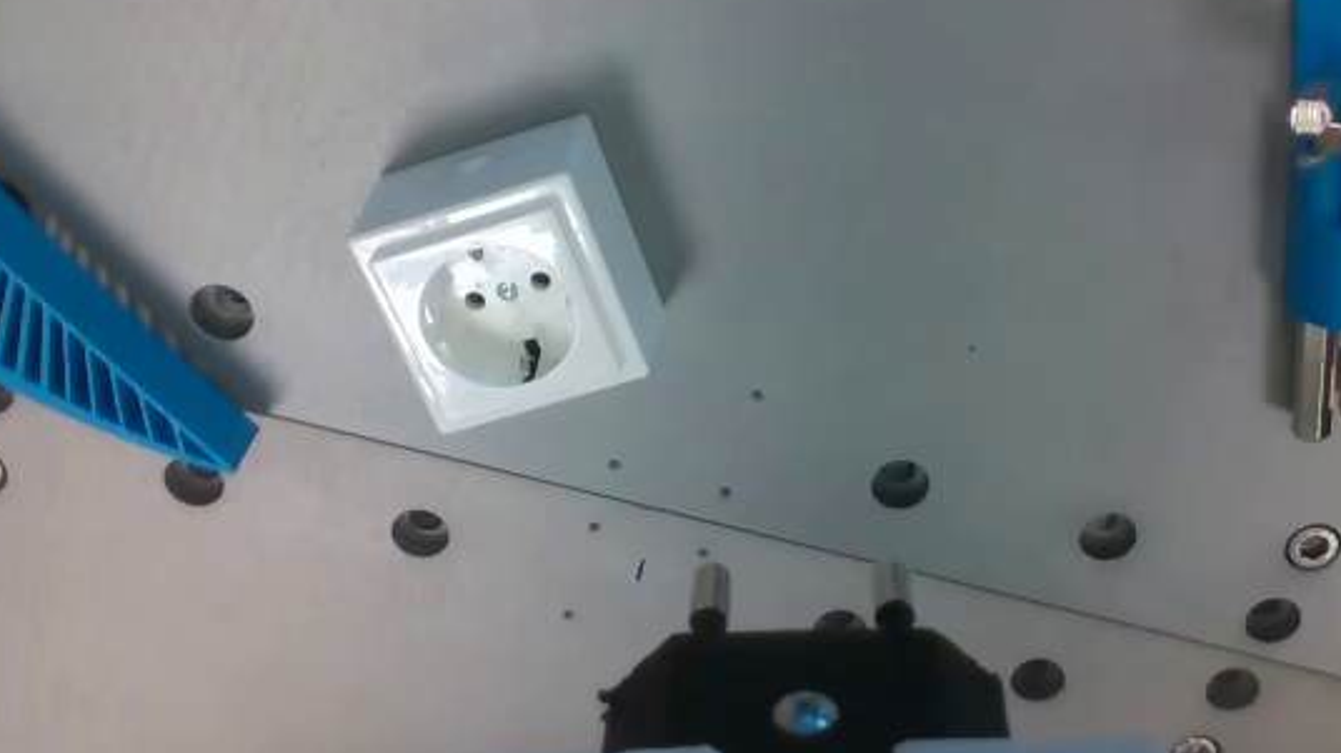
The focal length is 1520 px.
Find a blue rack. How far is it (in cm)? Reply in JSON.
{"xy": [51, 336], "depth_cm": 41.4}
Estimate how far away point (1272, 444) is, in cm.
46.4
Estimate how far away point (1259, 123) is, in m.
0.419
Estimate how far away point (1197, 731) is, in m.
0.514
